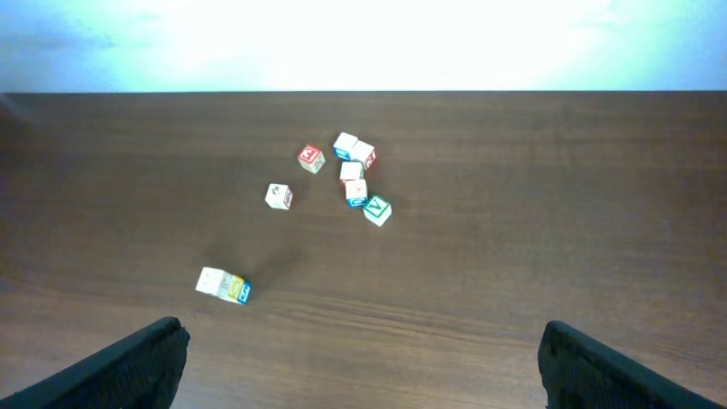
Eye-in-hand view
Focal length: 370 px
Q1. How far must the end effector move forward until its tips are level with the block at (220,284)? Measure in centimeters.
A1. 31.1 centimetres

Q2. Figure out whether the block at (220,284) lies left or right of the hand.
A2. Left

